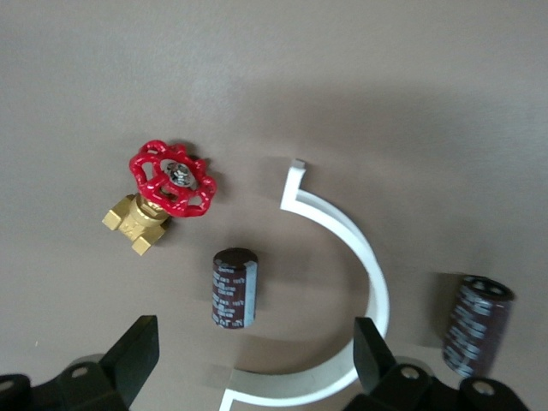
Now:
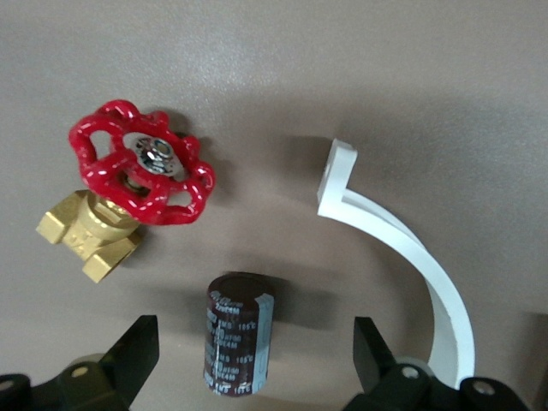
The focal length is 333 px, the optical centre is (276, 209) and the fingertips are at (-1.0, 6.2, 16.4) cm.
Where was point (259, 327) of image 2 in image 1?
[247, 282]
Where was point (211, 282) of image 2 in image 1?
[215, 254]
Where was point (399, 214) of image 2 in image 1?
[339, 206]
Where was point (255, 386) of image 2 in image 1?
[246, 322]
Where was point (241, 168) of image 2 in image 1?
[233, 178]
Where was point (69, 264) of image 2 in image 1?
[122, 243]
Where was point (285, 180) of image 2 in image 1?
[263, 185]
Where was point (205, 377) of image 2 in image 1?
[213, 316]
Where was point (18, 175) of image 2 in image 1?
[84, 184]
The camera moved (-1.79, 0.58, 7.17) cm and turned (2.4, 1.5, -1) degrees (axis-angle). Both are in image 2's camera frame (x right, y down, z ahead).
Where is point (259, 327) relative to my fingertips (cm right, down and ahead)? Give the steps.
Same point in image 1: (247, 282)
Lens distortion: small
Corrected for the turn = (247, 282) rotated by (-2.4, -1.5, 1) degrees = (236, 296)
Shift in y = 296 − 327 = -31 px
Pixels from centre = 296 − 209 = 87 px
Depth = (focal length × move down − pixels from centre × move ahead) ÷ shift = (333 × 0.58 − 87 × 7.17) ÷ (-31) = (193.14 − 623.79) ÷ (-31) = -430.65 ÷ (-31) = 13.9 cm
Right of the camera = (x − centre x) × depth ÷ focal length = (259 − 276) × 13.9 ÷ 333 = -0.7 cm
Down from the camera = (y − centre y) × depth ÷ focal length = (327 − 209) × 13.9 ÷ 333 = 4.9 cm
Offset = (right, down, depth) − fingertips = (-0.7, 4.9, 13.9) − (-1.0, 6.2, 16.4) = (0.3, -1.3, -2.5) cm
Between the fingers? maybe
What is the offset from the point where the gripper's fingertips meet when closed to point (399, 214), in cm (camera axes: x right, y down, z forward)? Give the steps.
Same point in image 1: (339, 206)
Lens distortion: small
Corrected for the turn = (339, 206) rotated by (-2.4, -1.5, 1) degrees = (330, 221)
Shift in x = 330 − 399 = -69 px
Pixels from centre = 330 − 276 = 54 px
Depth = (focal length × move right − pixels from centre × move ahead) ÷ shift = (333 × (-1.79) − 54 × 7.17) ÷ (-69) = (-596.07 − 387.18) ÷ (-69) = -983.25 ÷ (-69) = 14.2 cm
Right of the camera = (x − centre x) × depth ÷ focal length = (399 − 276) × 14.2 ÷ 333 = 5.2 cm
Down from the camera = (y − centre y) × depth ÷ focal length = (214 − 209) × 14.2 ÷ 333 = 0.2 cm
Offset = (right, down, depth) − fingertips = (5.2, 0.2, 14.2) − (-1.0, 6.2, 16.4) = (6.2, -6.0, -2.2) cm
Between the fingers? no
